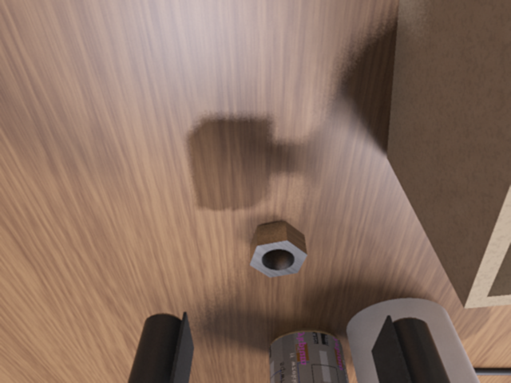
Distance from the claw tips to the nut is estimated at 3in.
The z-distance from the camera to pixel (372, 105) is 5in.
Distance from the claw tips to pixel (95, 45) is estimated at 5in.
